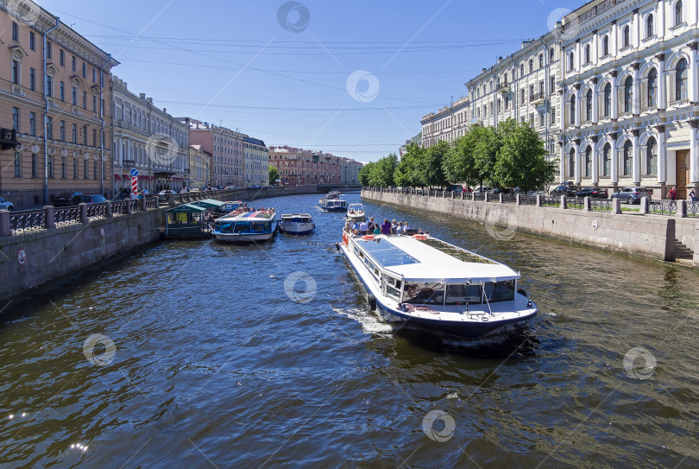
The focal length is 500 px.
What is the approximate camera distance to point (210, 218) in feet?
122

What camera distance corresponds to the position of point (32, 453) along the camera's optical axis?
711cm

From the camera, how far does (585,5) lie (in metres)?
43.5

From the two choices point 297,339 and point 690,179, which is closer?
point 297,339

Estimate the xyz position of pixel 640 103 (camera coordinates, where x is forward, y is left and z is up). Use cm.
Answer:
(3578, -2083, 938)

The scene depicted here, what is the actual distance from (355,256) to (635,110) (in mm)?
28055

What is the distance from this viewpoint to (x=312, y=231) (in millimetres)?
37125

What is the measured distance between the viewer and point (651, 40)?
3456cm

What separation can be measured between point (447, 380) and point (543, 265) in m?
13.4

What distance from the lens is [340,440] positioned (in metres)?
7.55

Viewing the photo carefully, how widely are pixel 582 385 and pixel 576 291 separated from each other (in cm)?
786

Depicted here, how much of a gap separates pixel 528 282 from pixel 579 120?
32075mm

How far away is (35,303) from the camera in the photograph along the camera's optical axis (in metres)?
14.7

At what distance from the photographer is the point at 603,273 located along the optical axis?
1931 centimetres

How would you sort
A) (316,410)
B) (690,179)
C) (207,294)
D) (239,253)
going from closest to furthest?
(316,410) → (207,294) → (239,253) → (690,179)

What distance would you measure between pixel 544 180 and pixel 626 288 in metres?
23.0

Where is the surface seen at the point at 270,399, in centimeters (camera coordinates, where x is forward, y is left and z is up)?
(884, 140, -291)

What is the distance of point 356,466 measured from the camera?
6.93 m

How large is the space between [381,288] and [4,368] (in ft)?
27.8

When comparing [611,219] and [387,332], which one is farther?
[611,219]

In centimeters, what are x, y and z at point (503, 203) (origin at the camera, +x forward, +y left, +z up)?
(3825, -1178, 238)

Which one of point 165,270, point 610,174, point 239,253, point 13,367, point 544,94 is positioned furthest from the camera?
point 544,94
